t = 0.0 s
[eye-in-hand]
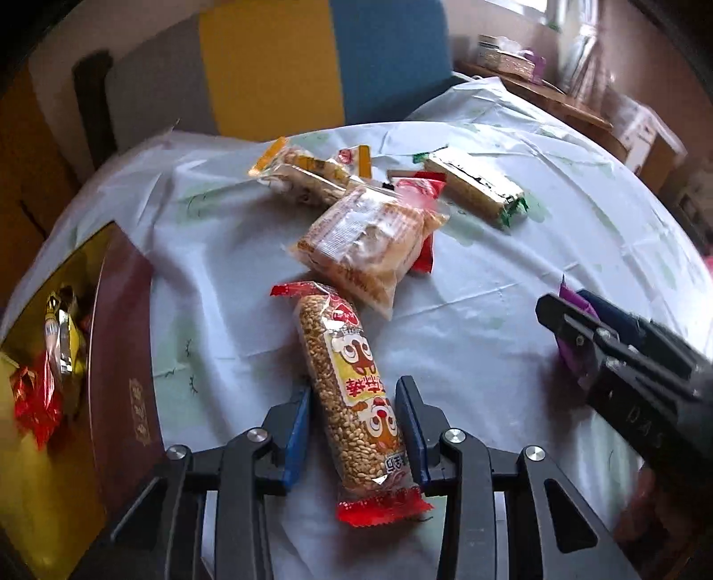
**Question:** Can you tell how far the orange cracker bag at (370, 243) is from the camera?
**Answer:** 5.5 inches.

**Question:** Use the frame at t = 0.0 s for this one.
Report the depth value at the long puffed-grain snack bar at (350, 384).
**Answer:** 4.0 inches.

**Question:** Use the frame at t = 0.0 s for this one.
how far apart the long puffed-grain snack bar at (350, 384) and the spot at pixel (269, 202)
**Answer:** 6.6 inches.

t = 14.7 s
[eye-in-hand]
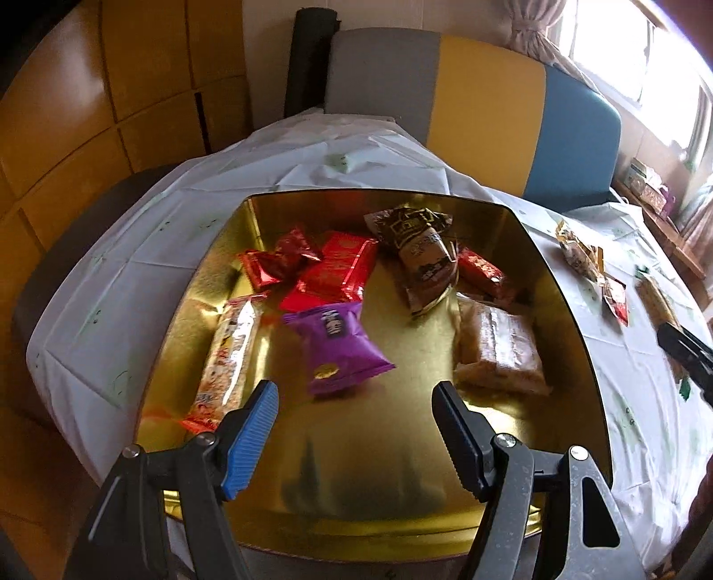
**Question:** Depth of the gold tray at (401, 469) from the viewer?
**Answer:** 5.8 inches.

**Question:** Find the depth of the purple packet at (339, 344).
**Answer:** 6.5 inches.

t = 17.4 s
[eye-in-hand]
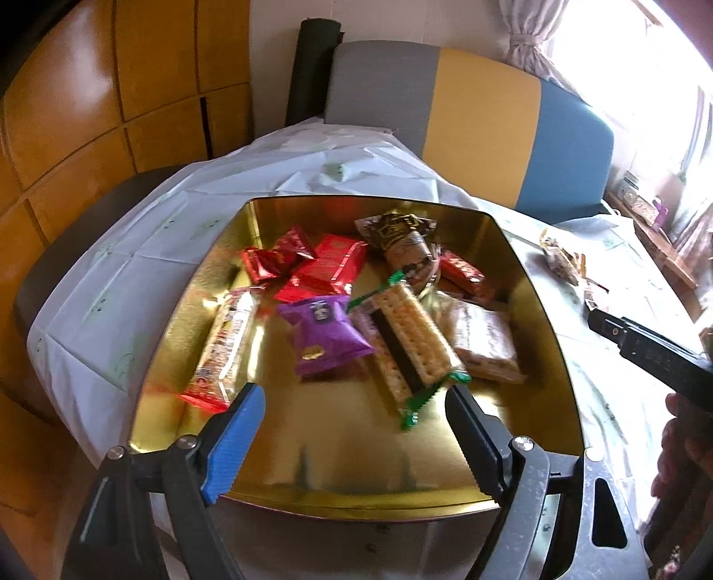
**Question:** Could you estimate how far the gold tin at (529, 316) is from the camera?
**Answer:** 7.8 inches.

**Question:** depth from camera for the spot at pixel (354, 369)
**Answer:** 8.0 inches.

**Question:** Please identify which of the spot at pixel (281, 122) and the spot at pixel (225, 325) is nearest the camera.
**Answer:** The spot at pixel (225, 325).

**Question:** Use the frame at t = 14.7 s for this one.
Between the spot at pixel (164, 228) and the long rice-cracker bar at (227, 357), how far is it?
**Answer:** 11.1 inches.

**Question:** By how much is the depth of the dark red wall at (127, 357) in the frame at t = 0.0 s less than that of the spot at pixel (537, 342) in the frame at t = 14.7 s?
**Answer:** 3.4 inches.

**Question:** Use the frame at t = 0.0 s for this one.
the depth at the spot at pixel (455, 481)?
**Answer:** 2.5 inches.

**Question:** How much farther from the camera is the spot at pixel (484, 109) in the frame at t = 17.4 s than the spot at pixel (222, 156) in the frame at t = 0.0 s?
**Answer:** 15.0 inches.

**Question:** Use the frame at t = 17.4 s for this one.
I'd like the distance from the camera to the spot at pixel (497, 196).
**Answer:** 32.3 inches.

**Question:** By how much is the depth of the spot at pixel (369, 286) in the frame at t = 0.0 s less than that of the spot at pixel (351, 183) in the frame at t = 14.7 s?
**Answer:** 8.5 inches.

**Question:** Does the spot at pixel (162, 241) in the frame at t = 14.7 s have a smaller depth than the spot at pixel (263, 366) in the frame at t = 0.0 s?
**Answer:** No.

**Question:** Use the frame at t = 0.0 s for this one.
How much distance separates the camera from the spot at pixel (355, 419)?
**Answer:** 3.7 inches.

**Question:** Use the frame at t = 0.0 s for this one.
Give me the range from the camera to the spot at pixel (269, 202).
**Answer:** 8.0 inches.

